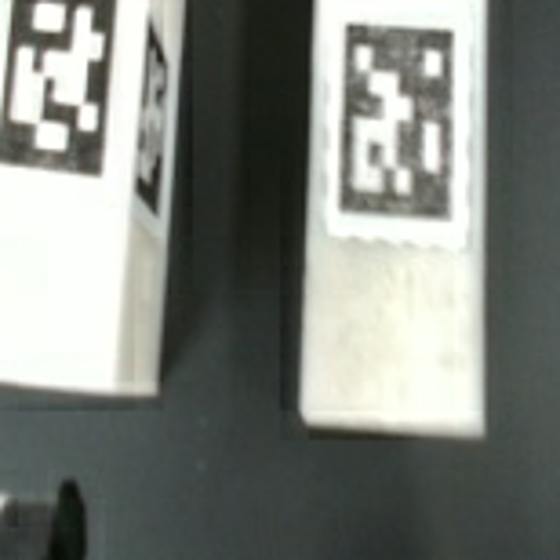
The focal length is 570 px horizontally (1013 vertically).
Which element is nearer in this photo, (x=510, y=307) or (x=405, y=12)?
(x=405, y=12)

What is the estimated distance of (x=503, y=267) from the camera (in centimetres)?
12.7

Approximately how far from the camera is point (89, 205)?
0.323 ft

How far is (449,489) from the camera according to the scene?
125 millimetres

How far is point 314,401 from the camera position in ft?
0.313

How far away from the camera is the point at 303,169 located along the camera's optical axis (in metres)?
0.129

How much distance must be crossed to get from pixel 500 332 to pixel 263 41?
0.210ft

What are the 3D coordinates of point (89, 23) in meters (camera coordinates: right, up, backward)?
(-0.034, 0.025, -0.100)

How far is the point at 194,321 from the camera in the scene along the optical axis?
0.419ft

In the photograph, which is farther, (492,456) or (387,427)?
(492,456)

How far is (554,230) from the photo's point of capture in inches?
5.01

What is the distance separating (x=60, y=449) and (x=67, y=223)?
41 millimetres

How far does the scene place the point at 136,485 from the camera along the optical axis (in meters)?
0.126

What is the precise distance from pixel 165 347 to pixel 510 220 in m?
0.078

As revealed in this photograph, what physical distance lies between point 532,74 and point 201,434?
8.7 centimetres

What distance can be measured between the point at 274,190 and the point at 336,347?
0.126 ft

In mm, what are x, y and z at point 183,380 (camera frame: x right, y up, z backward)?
(-21, -12, -127)

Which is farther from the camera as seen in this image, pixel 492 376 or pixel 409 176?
pixel 492 376

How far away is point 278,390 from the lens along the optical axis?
12.7cm

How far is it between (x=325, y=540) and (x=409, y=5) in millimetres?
65

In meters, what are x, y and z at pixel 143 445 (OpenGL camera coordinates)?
(-0.030, -0.020, -0.127)
